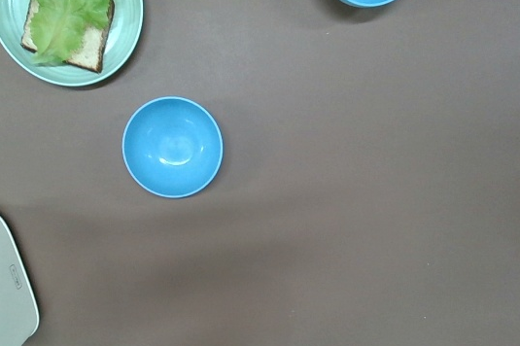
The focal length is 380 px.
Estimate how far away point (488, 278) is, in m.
0.627
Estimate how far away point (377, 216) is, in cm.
59.3
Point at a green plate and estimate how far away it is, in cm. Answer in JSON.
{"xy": [6, 1], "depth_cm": 49.1}
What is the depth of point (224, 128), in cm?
55.2
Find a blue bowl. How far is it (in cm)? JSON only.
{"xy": [172, 142], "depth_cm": 54.7}
